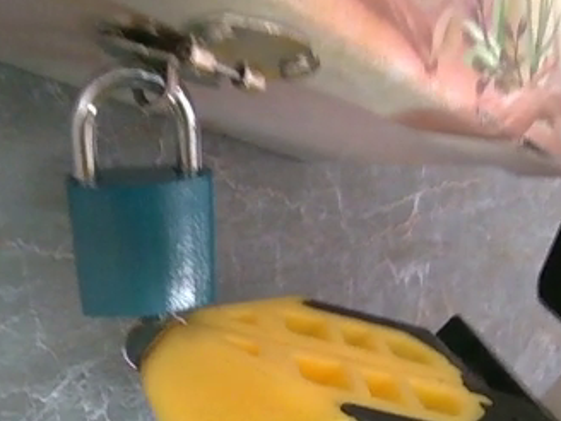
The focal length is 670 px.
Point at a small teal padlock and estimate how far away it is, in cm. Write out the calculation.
Pixel: (142, 221)
Edge pixels: (136, 68), (144, 314)
Apparent span = √((144 − 136)² + (314 − 68)²) = 246 px
Actual span ≈ 4.1 cm
Distance = focal length × actual span / apparent span = 670 × 4.1 / 246 = 11.2 cm
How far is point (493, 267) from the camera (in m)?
0.344
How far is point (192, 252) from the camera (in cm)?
11.7
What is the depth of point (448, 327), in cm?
19.0
